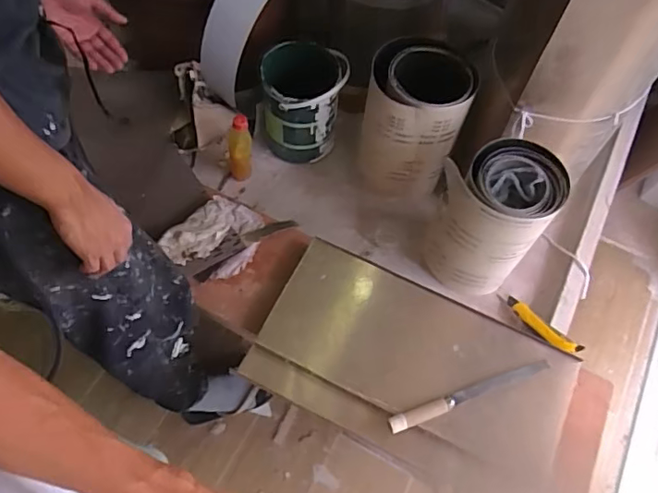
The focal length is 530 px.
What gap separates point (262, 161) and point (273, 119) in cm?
14.8

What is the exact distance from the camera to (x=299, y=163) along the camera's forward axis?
1.285m

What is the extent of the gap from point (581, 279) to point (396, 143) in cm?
49.9

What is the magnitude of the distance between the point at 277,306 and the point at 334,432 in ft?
1.525

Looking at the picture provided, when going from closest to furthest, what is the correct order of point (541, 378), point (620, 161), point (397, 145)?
point (541, 378) < point (397, 145) < point (620, 161)

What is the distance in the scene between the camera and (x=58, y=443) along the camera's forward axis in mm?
366

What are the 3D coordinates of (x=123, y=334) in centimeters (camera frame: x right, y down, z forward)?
(-35.1, 15.1, 91.1)

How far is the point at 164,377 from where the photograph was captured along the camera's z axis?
106.1 cm

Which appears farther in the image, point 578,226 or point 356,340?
point 578,226

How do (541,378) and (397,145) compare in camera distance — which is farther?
(397,145)

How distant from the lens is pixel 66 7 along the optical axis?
87.4cm

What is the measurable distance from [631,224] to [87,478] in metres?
1.908

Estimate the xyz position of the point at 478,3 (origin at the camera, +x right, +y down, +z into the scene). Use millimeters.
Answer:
(452, -737, 1614)

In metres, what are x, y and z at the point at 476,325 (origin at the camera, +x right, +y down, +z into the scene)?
(0.275, 0.148, 0.996)

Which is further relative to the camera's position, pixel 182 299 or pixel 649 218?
pixel 649 218

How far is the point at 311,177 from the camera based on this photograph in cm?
126.8

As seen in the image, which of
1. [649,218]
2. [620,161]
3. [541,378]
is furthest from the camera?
[649,218]

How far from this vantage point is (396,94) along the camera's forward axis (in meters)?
1.043

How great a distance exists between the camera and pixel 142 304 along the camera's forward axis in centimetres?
89.7

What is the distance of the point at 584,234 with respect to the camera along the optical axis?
118.6cm

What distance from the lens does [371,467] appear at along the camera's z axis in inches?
50.27

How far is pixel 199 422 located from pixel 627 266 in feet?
4.429

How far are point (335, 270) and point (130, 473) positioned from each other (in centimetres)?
68.4
